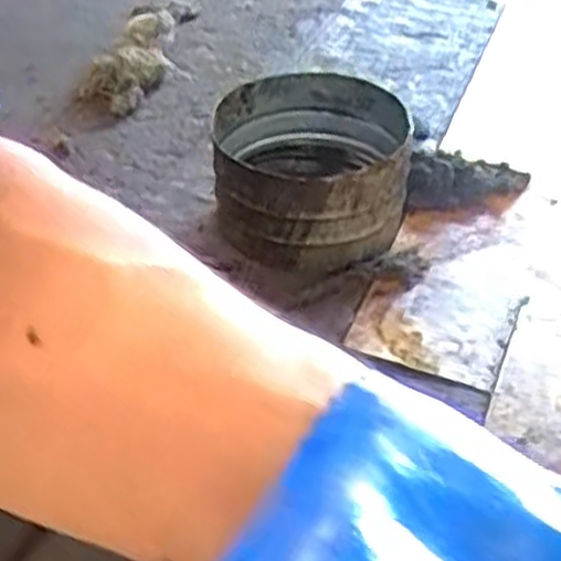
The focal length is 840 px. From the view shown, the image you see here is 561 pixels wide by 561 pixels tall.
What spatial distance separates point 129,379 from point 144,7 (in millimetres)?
1138

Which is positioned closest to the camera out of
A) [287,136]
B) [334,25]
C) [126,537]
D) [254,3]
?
[126,537]

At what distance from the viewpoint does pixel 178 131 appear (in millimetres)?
1146

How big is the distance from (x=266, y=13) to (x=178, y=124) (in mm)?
268

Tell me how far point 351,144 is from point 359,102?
65mm

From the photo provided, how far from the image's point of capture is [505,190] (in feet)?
3.279

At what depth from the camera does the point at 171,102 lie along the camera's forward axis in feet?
3.826

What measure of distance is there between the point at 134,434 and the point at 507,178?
0.868 meters

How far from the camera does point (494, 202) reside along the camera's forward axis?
0.998 metres

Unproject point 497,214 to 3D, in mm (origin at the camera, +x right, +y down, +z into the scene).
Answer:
(255, -77, 991)

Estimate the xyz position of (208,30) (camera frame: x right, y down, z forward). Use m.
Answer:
(-0.107, -0.371, 1.254)

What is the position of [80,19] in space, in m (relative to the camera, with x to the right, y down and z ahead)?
(-0.302, -0.393, 1.274)

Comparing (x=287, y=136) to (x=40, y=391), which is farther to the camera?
(x=287, y=136)

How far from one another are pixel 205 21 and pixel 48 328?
1.128m

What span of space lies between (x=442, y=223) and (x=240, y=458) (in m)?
0.847

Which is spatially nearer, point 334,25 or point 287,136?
point 287,136

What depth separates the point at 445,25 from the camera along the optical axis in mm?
1114

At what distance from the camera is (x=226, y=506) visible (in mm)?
191

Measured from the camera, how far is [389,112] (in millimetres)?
940

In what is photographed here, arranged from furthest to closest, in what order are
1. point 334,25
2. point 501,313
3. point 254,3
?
point 254,3 > point 334,25 > point 501,313

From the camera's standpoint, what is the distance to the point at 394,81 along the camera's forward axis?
114.1cm

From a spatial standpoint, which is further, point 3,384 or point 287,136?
point 287,136

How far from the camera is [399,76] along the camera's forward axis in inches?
44.60
